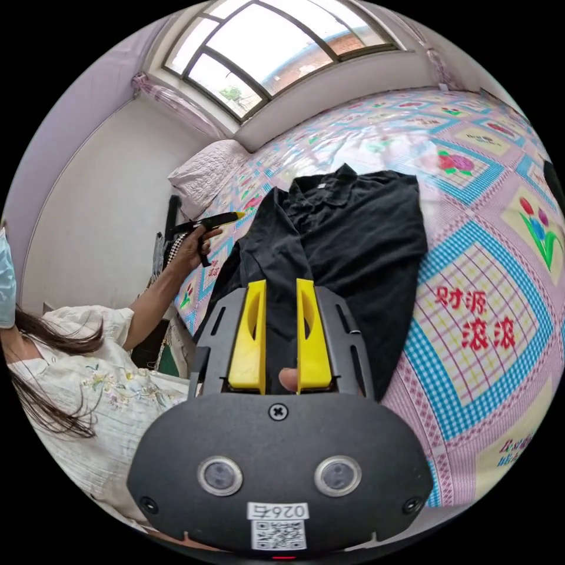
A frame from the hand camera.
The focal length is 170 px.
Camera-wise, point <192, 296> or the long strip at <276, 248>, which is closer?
long strip at <276, 248>
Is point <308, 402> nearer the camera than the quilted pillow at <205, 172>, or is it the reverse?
point <308, 402>
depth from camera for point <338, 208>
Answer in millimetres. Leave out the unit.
385
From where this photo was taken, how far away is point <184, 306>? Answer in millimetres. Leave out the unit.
833
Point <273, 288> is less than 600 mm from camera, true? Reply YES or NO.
YES.
